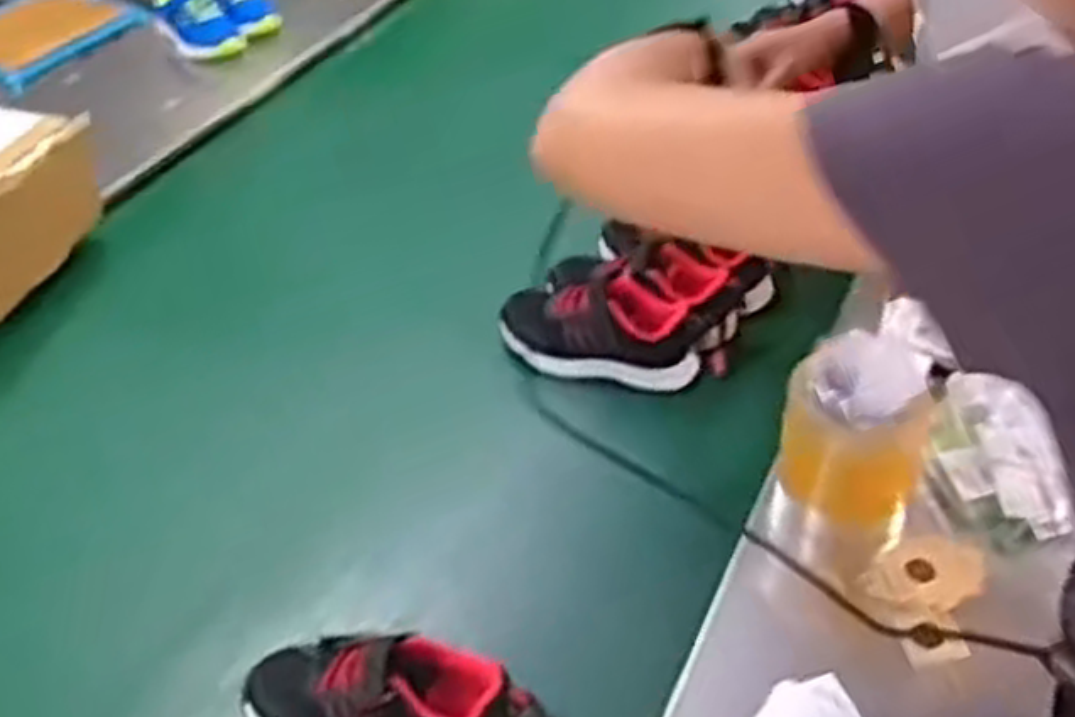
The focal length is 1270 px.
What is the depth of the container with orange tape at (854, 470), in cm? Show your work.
Endpoints: (892, 337), (843, 582)
Real span ≈ 19.8 cm
Span in the image = √((892 - 843)² + (582 - 337)²) = 250 px
Depth = focal length × real span / span in the image = 1270 × 19.8 / 250 = 100.6 cm
